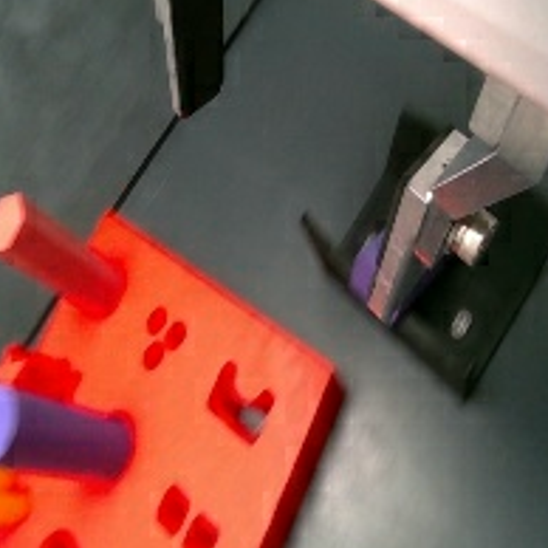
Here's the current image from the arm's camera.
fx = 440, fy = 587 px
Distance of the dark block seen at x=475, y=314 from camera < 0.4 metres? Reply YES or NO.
YES
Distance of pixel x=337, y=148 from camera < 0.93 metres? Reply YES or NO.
YES
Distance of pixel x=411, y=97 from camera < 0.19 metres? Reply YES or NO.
NO
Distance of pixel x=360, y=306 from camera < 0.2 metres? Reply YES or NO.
NO
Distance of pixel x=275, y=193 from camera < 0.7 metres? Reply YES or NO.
YES
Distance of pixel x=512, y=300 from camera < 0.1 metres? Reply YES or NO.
NO
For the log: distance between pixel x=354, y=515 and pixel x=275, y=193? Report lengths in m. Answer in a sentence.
The segment joining pixel x=354, y=515 and pixel x=275, y=193 has a length of 0.203 metres.
